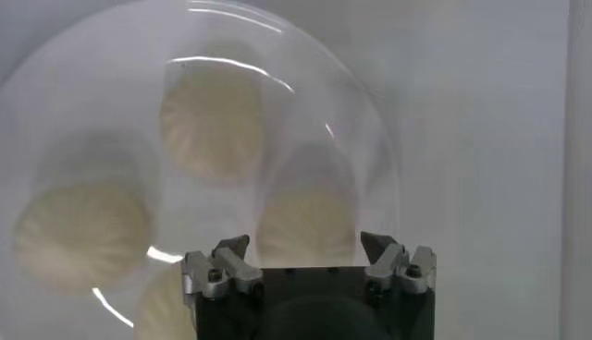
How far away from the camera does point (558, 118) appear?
0.954ft

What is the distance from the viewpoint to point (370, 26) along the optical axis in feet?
0.886

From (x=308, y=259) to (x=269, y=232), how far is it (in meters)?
0.040

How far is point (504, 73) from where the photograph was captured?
11.20 inches

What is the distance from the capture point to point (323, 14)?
0.870ft

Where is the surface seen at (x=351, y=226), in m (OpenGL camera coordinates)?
(0.046, -0.044, -0.261)

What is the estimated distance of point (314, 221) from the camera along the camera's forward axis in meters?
0.259

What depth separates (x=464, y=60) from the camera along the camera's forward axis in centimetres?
28.0

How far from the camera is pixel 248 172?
25.3 cm

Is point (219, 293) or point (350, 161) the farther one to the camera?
point (350, 161)

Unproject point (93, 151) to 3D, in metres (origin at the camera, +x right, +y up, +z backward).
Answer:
(-0.160, 0.019, -0.236)

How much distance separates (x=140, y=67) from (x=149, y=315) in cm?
19.3

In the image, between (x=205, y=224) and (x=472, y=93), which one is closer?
(x=205, y=224)

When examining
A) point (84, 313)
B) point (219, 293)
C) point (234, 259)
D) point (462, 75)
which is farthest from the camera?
point (462, 75)

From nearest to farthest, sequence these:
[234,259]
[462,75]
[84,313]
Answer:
[234,259] → [84,313] → [462,75]

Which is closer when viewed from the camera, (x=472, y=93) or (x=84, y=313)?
(x=84, y=313)

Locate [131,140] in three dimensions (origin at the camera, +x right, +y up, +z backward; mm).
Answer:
(-132, 28, -241)

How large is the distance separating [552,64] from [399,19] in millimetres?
159

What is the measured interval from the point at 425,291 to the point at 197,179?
0.183 m

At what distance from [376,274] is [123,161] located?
207 millimetres

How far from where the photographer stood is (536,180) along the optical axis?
11.36 inches

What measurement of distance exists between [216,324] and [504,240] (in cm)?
27.5

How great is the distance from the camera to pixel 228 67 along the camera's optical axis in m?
0.246
